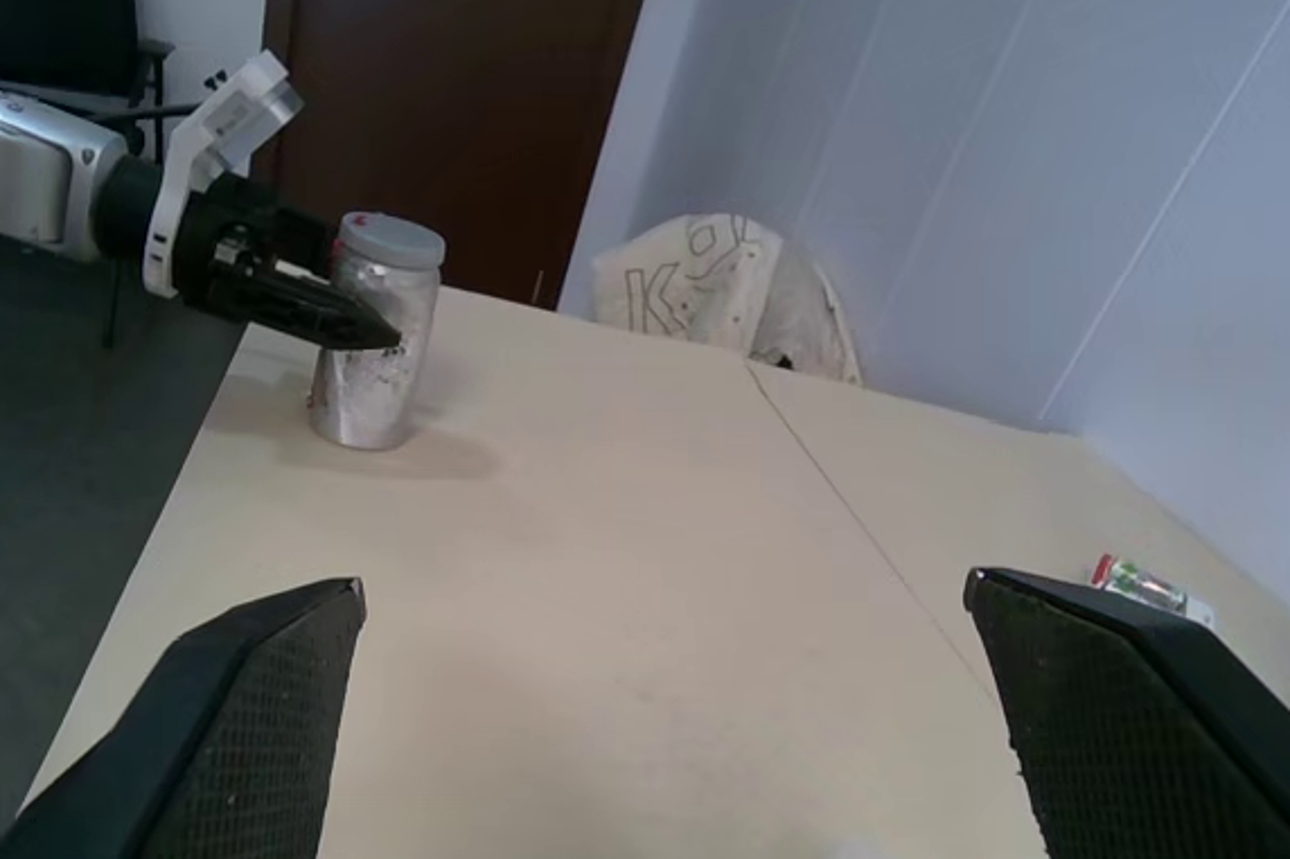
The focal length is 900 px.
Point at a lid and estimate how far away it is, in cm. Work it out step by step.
Position in the image: (382, 237)
Edge pixels: (341, 225), (442, 256)
Size in the image = √((442 − 341)² + (256 − 225)²) = 106 px
Actual size ≈ 4.7 cm
Distance from the camera = focal length × actual size ÷ size in the image = 900 × 4.7 ÷ 106 = 39.9 cm
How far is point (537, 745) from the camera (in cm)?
31.6
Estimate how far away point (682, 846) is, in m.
0.294
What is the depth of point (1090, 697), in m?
0.079
